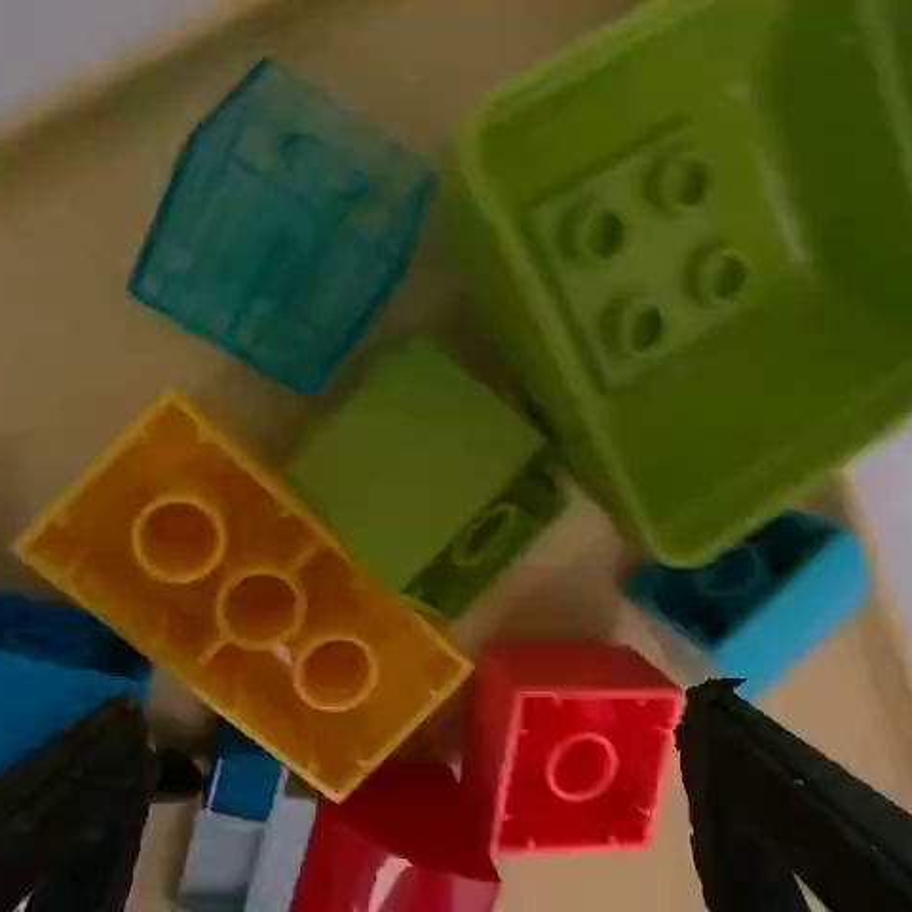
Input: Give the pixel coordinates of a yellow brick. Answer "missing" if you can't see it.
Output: 247,593
